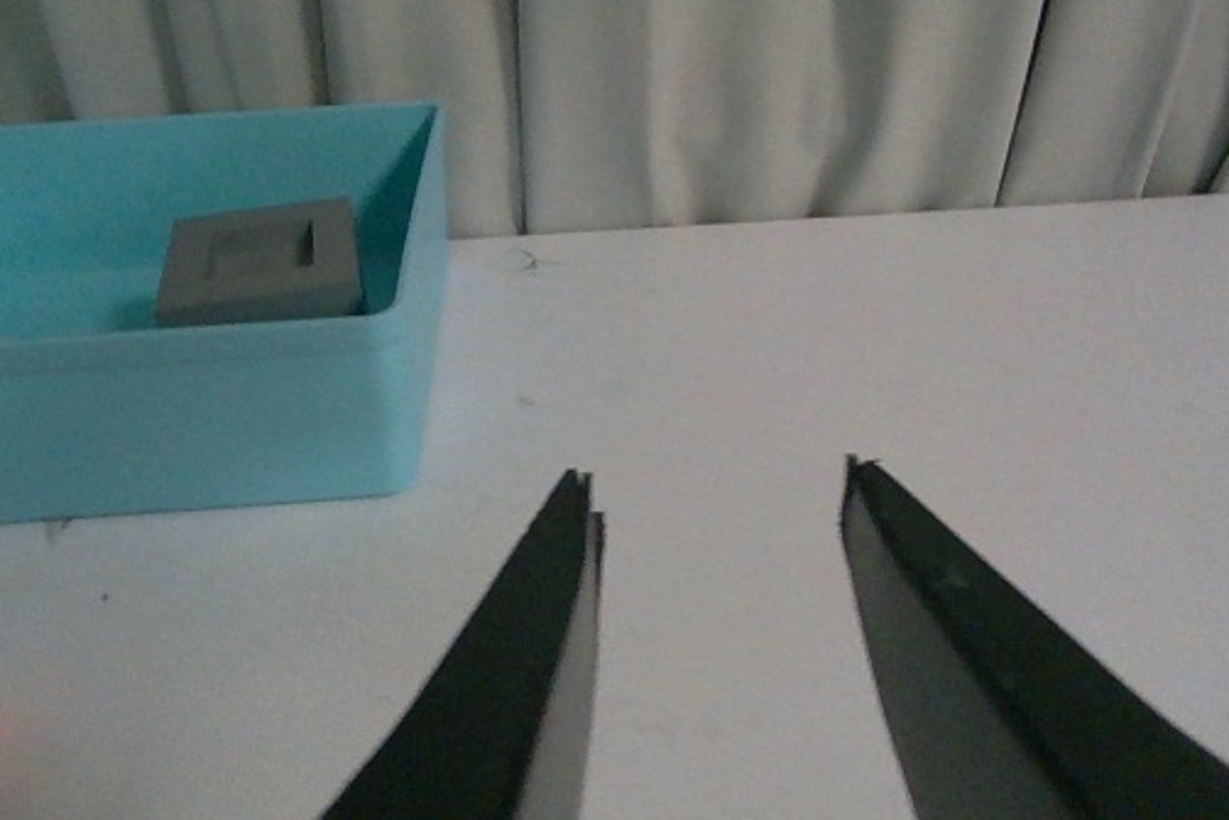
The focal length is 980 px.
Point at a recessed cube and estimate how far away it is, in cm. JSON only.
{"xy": [263, 263], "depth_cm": 46.6}
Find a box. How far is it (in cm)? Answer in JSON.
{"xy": [1, 380], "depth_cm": 38.5}
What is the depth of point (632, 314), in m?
0.557
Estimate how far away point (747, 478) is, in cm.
44.2
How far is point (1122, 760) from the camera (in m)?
0.061
